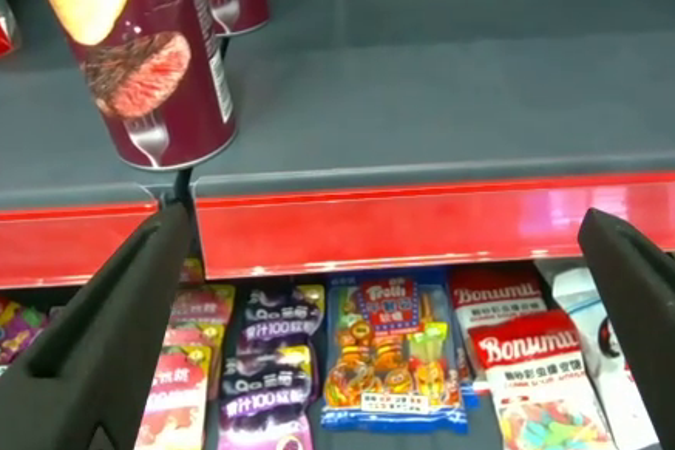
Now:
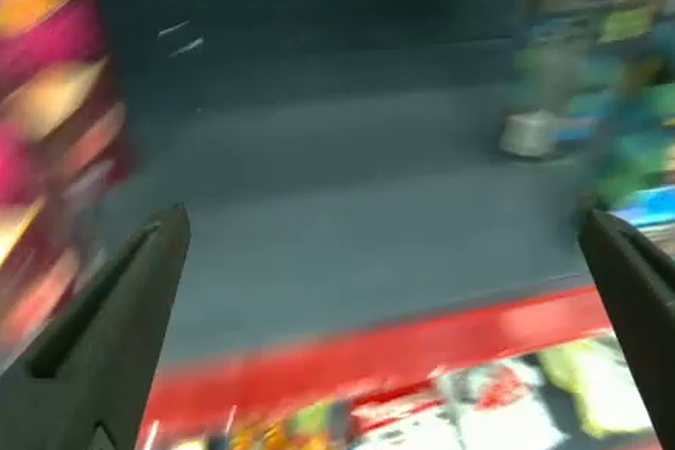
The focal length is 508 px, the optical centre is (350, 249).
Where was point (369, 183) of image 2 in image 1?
[545, 39]
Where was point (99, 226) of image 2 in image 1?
[235, 60]
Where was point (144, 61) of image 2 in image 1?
out of view
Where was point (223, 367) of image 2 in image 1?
[354, 191]
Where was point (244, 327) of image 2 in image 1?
[383, 156]
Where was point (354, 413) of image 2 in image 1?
[476, 345]
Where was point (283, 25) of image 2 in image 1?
out of view
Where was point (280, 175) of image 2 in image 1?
[435, 27]
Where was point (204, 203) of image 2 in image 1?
[347, 47]
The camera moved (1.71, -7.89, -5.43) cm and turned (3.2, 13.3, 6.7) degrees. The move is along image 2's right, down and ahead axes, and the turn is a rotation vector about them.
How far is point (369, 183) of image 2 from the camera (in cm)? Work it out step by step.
Same point in image 1: (545, 39)
Lens distortion: small
With the camera's turn undone = (545, 39) rotated by (-3.2, -13.3, -6.7) degrees = (394, 68)
Parallax in y = 68 - 183 = -115 px
Pixels from centre = 68 - 249 = -181 px
Depth = (focal length * move down - pixels from centre * move ahead) / parallax = (508 * (-7.89) - (-181) * (-5.43)) / (-115) = (-4008.12 - 982.83) / (-115) = -4990.95 / (-115) = 43.4 cm
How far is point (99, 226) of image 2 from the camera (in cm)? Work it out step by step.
Same point in image 1: (235, 60)
Lens distortion: small
With the camera's turn undone = (235, 60) rotated by (-3.2, -13.3, -6.7) degrees = (83, 99)
Parallax in y = 99 - 226 = -127 px
Pixels from centre = 99 - 249 = -150 px
Depth = (focal length * move down - pixels from centre * move ahead) / parallax = (508 * (-7.89) - (-150) * (-5.43)) / (-127) = (-4008.12 - 814.5) / (-127) = -4822.62 / (-127) = 38.0 cm
